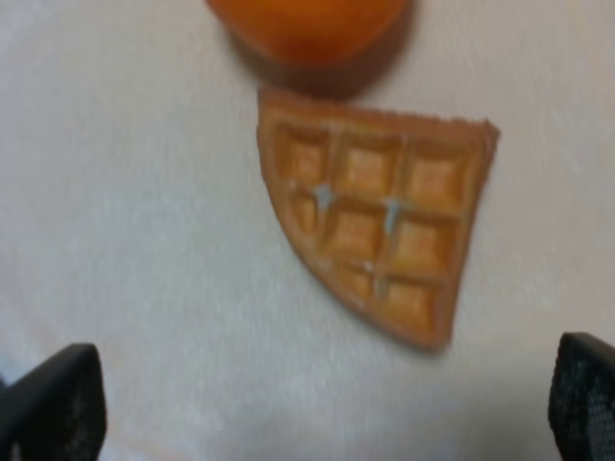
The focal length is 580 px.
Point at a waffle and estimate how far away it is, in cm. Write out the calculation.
Pixel: (380, 235)
Edges: (347, 306), (379, 110)
Span in pixels = √((379 - 347)² + (306 - 110)²) = 199 px
Physical span ≈ 6.6 cm
Distance from the camera = focal length · physical span / span in pixels = 580 · 6.6 / 199 = 19.2 cm
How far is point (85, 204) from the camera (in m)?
0.241
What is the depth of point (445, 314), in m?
0.201
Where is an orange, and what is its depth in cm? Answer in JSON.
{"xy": [307, 19], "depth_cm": 16.9}
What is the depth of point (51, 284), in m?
0.249
